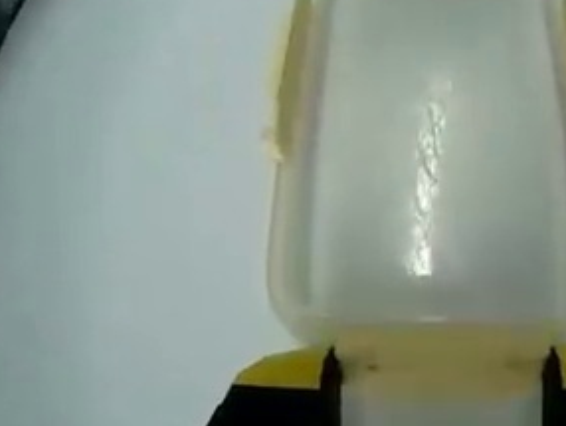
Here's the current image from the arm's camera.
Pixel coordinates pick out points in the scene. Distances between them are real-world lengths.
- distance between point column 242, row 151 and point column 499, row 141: 3.7 in
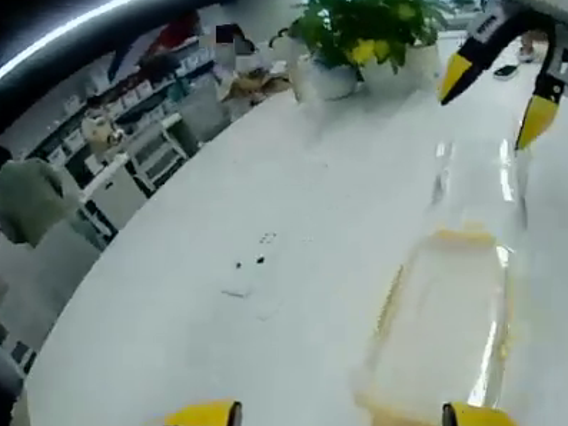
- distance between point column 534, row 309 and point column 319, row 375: 7.6 in
